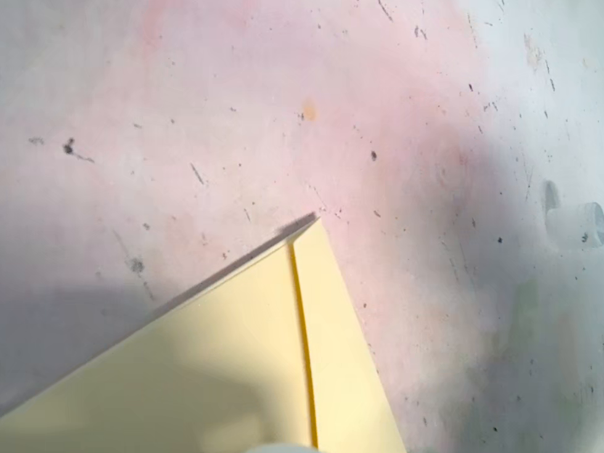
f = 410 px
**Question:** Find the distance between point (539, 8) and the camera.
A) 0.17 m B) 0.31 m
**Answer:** B) 0.31 m

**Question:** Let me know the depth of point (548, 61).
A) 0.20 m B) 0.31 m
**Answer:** B) 0.31 m

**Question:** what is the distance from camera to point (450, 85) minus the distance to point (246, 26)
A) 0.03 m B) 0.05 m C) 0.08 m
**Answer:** C) 0.08 m

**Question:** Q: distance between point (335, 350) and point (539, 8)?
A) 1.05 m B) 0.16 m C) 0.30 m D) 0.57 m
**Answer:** C) 0.30 m

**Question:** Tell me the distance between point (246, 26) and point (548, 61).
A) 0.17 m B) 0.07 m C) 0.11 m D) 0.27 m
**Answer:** D) 0.27 m

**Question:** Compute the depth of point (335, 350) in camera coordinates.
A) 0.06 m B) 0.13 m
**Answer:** B) 0.13 m

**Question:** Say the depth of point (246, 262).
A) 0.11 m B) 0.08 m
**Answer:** A) 0.11 m

